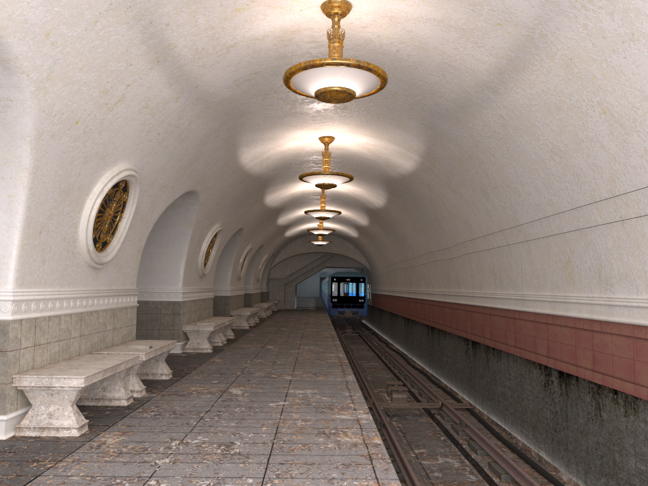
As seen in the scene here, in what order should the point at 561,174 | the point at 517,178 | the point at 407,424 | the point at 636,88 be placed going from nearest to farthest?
the point at 636,88 < the point at 561,174 < the point at 517,178 < the point at 407,424

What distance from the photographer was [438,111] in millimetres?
7525

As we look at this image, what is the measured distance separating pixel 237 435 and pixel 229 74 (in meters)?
3.97

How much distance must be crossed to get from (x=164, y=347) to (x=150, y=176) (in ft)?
7.27

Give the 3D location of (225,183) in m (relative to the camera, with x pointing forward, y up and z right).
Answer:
(10.62, 1.12, -1.86)

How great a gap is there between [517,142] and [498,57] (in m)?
1.42

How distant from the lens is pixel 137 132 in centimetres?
612

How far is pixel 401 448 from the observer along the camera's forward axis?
7815 millimetres

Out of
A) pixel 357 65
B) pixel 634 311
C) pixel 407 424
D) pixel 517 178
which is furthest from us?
pixel 407 424

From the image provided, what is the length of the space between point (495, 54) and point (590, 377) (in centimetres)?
361

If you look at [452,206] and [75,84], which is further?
[452,206]

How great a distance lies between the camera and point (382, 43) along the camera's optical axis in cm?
620

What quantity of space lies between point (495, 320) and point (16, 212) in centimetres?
741

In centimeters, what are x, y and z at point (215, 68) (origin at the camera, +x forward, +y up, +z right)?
(613, 191, -119)

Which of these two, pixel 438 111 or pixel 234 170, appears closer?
pixel 438 111

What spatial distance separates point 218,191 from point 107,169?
15.1ft

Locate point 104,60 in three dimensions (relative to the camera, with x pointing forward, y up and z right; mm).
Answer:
(4668, 1518, -1829)

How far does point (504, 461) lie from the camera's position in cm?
708

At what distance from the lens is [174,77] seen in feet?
19.0

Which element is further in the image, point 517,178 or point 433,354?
point 433,354

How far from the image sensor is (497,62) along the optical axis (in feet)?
18.4

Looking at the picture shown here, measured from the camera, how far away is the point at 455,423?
9.66 metres

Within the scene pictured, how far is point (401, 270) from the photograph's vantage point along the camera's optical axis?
19.3 meters
